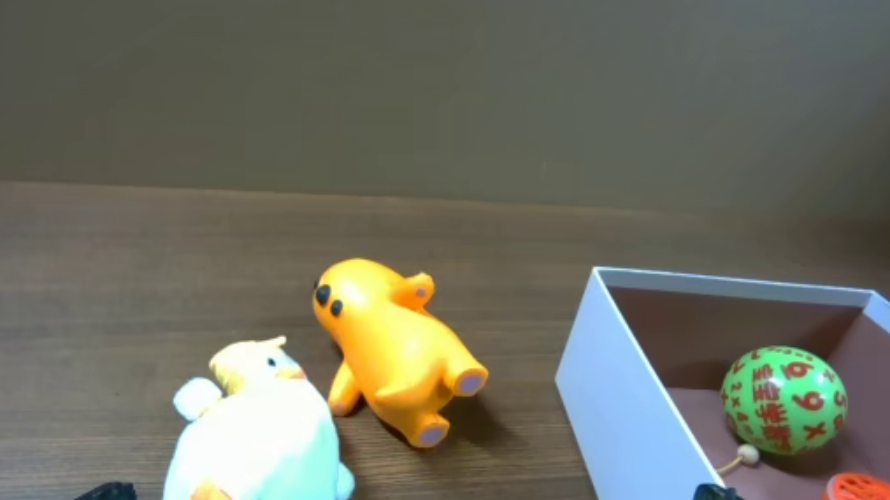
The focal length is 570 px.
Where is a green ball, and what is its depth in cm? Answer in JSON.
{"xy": [783, 395], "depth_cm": 32.3}
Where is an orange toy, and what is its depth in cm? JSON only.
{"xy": [408, 367], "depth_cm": 30.6}
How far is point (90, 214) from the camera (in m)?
0.514
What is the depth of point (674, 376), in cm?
39.3
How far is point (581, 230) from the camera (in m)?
0.611
